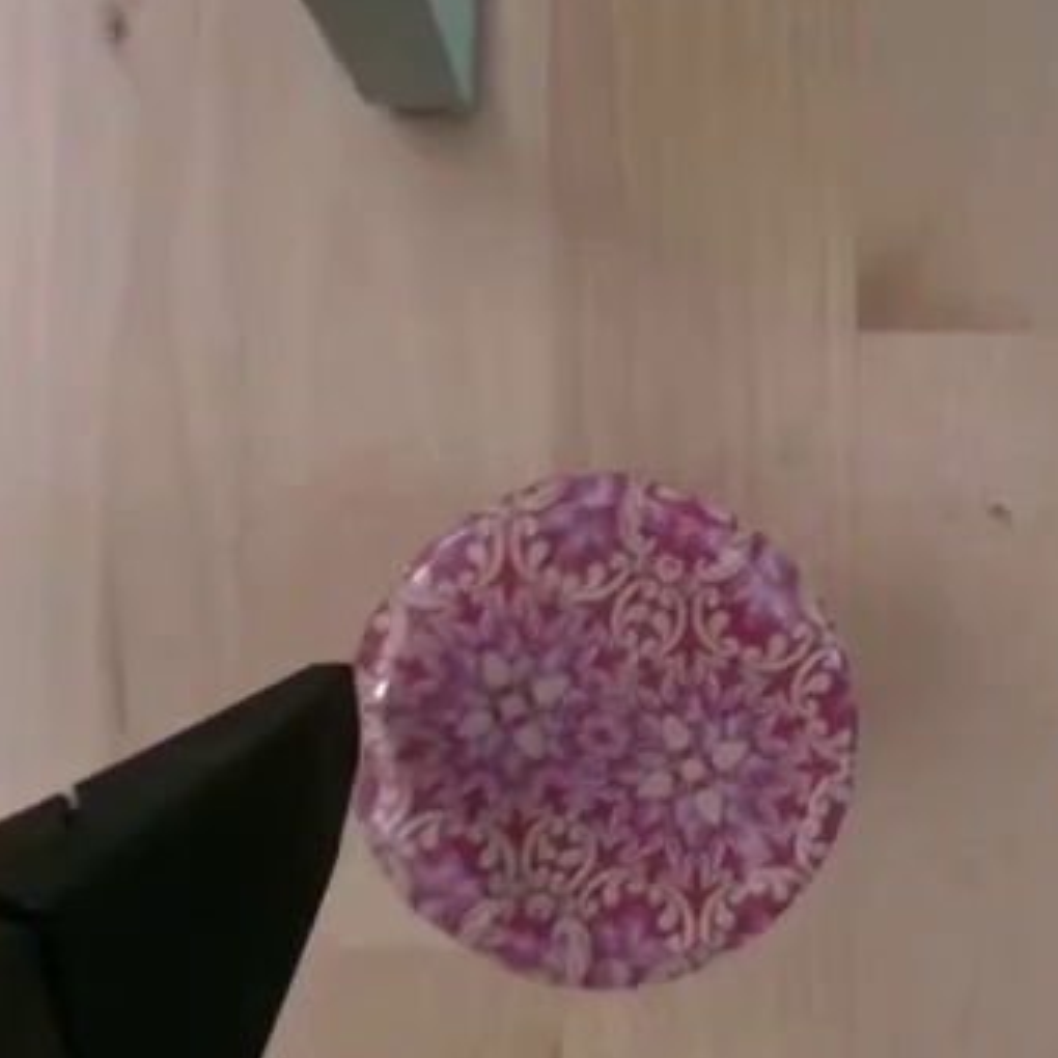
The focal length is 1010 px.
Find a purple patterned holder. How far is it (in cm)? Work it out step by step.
Position in the image: (614, 735)
Edge pixels: (605, 474), (605, 987)
Size in pixels = 987 - 474 = 513 px
True size ≈ 6.0 cm
Distance = focal length × true size / size in pixels = 1010 × 6.0 / 513 = 11.8 cm
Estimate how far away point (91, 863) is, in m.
0.064
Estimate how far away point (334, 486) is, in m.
0.154
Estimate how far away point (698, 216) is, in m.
0.153
